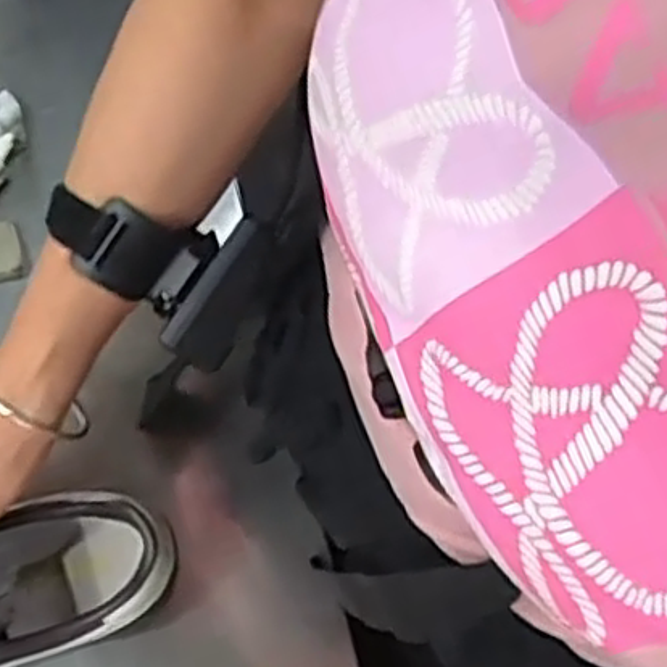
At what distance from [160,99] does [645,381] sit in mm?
231

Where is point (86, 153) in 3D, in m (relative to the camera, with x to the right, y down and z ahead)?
(-0.102, -0.075, 0.409)

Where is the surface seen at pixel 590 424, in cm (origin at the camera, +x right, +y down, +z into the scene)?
(6.2, 2.2, 26.5)

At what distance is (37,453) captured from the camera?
430 millimetres

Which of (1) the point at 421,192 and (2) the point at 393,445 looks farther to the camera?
(2) the point at 393,445

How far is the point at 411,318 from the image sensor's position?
0.305m

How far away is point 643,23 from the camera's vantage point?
22.3cm

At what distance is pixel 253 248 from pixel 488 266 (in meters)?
0.187

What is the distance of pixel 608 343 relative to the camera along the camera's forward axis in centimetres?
25.6

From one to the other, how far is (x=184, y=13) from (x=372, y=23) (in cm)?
13.5

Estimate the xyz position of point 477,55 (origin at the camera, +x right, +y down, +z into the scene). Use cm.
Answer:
(3.5, -6.9, 25.6)

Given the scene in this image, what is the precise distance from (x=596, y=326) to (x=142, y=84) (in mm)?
221

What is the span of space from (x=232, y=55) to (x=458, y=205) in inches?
6.17

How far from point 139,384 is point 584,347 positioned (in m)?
0.394

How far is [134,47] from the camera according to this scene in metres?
0.398

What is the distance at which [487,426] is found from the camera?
28.9 cm

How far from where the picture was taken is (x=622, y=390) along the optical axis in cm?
25.7

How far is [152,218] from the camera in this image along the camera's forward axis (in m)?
0.422

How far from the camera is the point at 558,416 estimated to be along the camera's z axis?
0.271 metres
